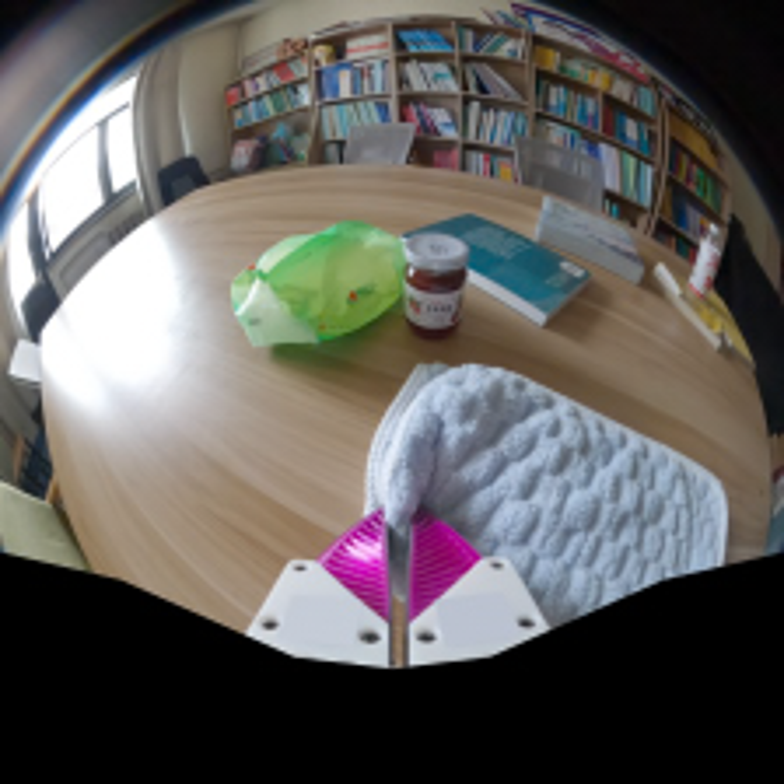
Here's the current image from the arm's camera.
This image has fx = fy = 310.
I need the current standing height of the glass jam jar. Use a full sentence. The glass jam jar rises 9.2 cm from the table.
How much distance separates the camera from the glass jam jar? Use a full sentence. Along the camera's viewing axis, the glass jam jar is 23.4 cm out.
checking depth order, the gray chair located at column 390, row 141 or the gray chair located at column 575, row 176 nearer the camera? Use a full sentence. In the comparison between the gray chair located at column 390, row 141 and the gray chair located at column 575, row 176, the closer to the camera is the gray chair located at column 575, row 176.
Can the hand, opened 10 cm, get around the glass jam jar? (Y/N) Y
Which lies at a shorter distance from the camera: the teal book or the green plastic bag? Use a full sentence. In the comparison between the teal book and the green plastic bag, the closer to the camera is the green plastic bag.
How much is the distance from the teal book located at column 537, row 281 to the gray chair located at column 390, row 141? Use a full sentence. The gray chair located at column 390, row 141 lies at a distance from the teal book located at column 537, row 281 of about 173.2 cm.
